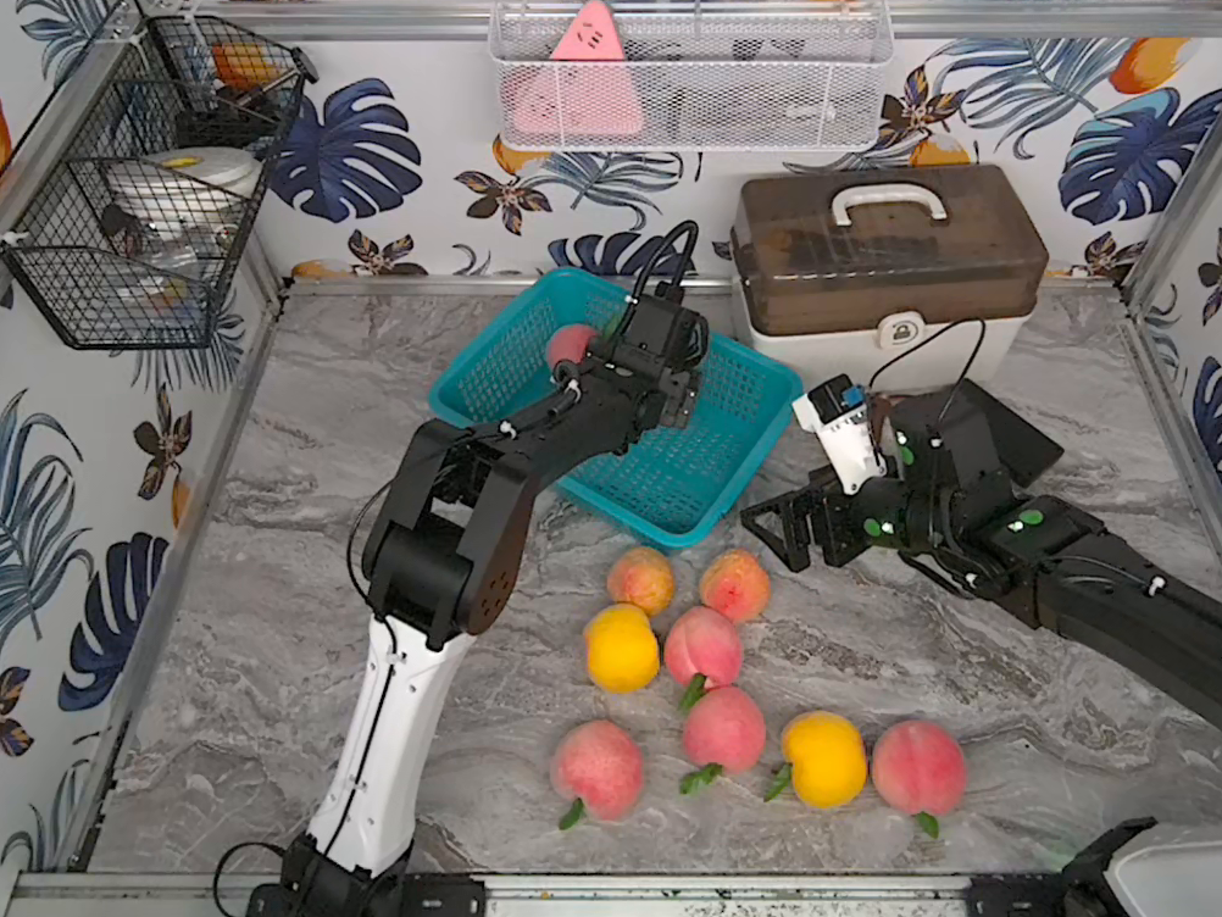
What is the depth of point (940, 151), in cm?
111.5
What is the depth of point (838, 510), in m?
0.736
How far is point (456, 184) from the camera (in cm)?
115.8
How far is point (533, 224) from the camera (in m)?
1.205
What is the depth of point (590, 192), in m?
1.172
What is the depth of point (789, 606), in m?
0.948
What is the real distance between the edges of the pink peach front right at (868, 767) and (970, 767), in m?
0.086
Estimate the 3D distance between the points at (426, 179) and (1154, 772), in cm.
102.8
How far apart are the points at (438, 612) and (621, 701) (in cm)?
33.5
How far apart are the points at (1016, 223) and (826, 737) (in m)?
0.597
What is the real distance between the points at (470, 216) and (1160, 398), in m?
0.919
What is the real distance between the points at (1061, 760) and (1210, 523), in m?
0.363
